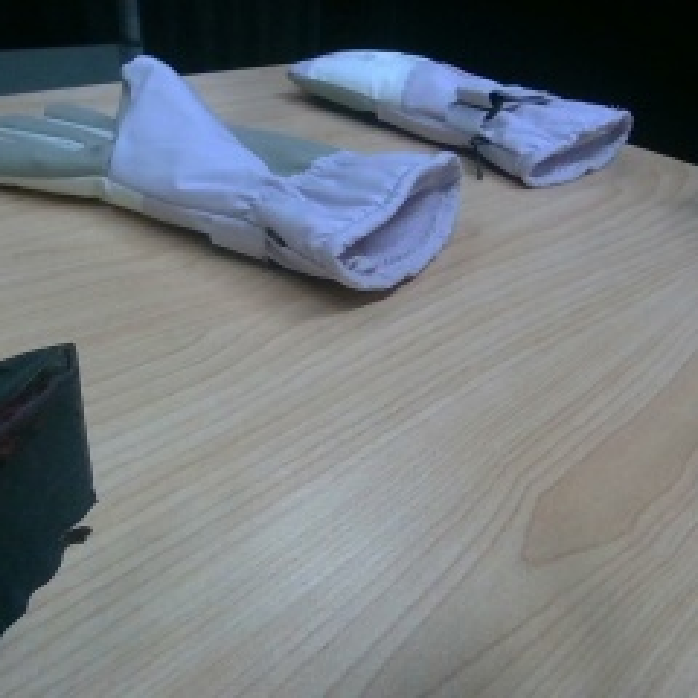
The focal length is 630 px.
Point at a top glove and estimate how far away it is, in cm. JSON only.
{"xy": [548, 138], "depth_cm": 36.2}
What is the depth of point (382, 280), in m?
0.249
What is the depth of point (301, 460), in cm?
17.8
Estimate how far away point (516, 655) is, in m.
0.135
